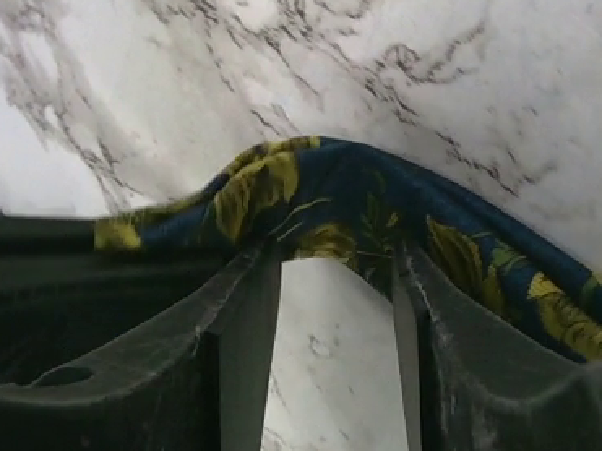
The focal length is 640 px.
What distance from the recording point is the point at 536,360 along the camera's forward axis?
7.7cm

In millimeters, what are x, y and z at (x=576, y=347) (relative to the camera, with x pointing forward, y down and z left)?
(117, 23, -52)

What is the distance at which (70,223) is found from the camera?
12.6cm

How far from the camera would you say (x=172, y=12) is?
208mm

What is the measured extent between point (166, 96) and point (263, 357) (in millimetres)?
114

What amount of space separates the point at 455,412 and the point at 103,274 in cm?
7.3

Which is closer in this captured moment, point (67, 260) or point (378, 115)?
point (67, 260)

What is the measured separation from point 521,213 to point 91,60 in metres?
0.19

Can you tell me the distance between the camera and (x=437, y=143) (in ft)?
0.46

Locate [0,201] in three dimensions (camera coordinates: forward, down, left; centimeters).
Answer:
(37.2, -1.4, 16.8)

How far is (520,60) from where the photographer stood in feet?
0.40

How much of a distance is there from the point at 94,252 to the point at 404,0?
0.09 m

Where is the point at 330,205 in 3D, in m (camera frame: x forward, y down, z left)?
(0.142, -0.005, -0.007)

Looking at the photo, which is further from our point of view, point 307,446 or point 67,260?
point 307,446

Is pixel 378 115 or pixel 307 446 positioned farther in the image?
pixel 307 446

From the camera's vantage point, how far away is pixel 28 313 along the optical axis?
0.365ft

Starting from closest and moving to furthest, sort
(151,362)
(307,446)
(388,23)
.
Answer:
(151,362) < (388,23) < (307,446)

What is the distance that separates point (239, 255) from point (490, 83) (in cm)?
6.3

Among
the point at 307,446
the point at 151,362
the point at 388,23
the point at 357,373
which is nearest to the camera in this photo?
the point at 151,362

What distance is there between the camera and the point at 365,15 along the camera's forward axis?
0.15 meters

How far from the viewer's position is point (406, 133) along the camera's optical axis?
14.7cm

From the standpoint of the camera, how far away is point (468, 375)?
0.07 meters

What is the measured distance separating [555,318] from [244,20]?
0.12 metres
